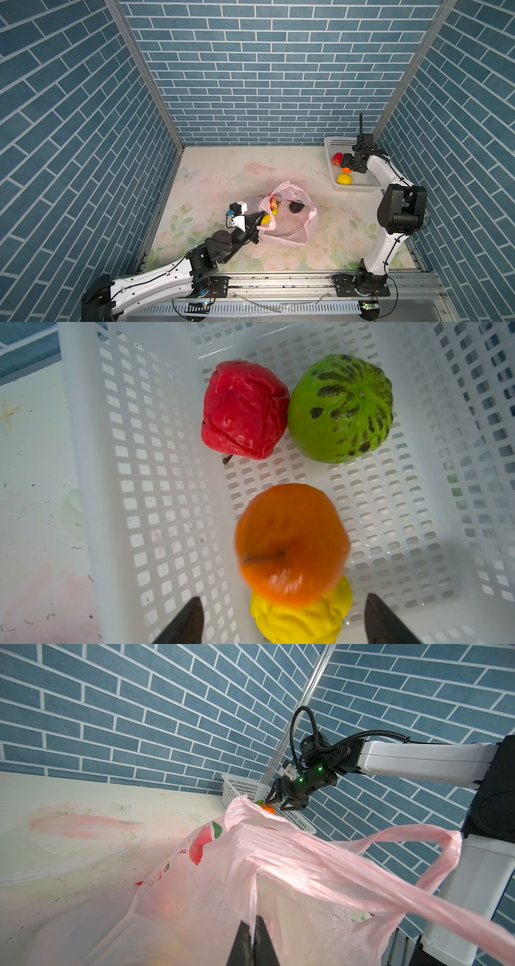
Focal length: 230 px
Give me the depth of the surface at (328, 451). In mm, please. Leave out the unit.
154

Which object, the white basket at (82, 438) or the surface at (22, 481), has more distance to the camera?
surface at (22, 481)

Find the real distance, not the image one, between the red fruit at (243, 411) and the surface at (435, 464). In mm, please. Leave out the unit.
178

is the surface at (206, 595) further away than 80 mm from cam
Yes.

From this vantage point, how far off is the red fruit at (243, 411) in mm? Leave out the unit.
160

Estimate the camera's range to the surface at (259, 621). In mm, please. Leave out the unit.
163

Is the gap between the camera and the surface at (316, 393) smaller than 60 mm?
No.

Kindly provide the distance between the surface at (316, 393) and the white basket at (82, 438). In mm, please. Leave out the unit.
140

